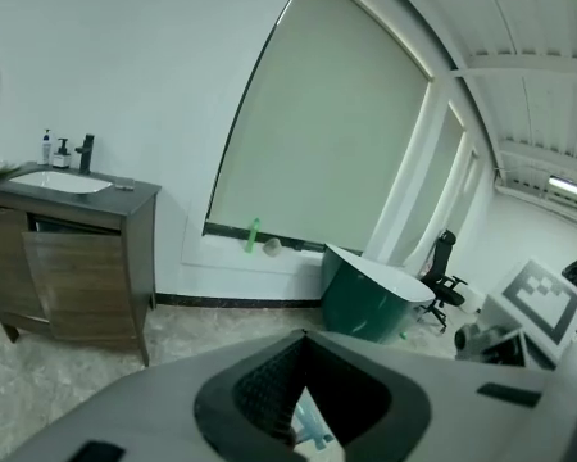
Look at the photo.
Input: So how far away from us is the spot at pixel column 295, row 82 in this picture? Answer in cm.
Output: around 112.3 cm
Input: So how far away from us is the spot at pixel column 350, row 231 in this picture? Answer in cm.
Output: around 178.4 cm
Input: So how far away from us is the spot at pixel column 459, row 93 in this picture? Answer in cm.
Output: around 151.8 cm
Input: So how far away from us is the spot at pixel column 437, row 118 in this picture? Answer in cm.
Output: around 150.0 cm
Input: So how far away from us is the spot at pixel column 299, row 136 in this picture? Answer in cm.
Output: around 127.7 cm
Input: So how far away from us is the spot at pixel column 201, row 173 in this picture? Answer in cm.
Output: around 98.4 cm
